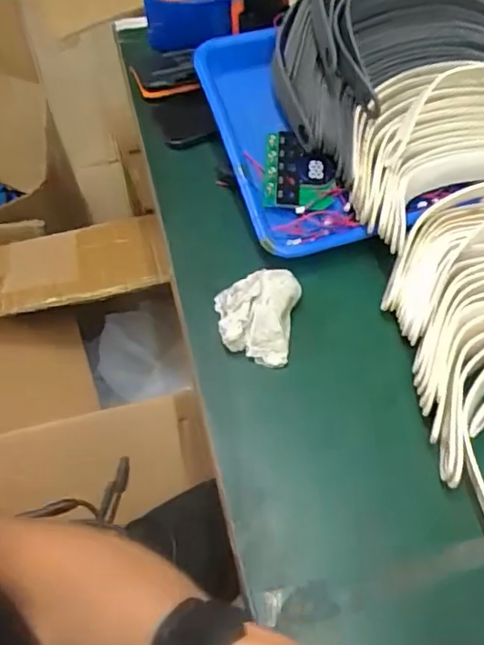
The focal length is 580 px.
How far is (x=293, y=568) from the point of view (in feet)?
1.214

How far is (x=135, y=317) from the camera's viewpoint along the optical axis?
3.705ft

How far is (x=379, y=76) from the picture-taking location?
0.570m

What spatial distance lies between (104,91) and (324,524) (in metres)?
1.308

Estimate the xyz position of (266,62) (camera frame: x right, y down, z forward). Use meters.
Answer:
(0.026, -0.269, 0.595)

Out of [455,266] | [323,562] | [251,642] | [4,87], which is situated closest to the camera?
[251,642]

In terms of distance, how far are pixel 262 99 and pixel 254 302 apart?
0.250 metres

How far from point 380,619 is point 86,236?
2.626 ft

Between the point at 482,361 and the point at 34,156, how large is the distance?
1.203 metres

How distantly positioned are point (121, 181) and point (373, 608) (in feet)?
5.038

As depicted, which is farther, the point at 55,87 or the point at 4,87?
the point at 55,87

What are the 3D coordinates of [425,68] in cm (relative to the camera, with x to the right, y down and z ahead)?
(17.9, -24.8, 55.8)

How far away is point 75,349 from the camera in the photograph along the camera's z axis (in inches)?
36.64

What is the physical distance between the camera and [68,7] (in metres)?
1.148

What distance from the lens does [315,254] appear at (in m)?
0.496

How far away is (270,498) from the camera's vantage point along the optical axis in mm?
410

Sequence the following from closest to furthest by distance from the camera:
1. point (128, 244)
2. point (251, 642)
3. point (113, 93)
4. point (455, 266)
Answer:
1. point (251, 642)
2. point (455, 266)
3. point (128, 244)
4. point (113, 93)

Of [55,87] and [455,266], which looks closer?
[455,266]

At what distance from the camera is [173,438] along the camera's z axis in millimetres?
798

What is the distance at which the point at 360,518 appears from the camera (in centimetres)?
38.8

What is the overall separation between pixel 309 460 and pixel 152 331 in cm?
72.5

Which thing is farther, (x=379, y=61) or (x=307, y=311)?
(x=379, y=61)

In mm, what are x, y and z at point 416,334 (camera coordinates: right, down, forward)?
(132, 9, 434)
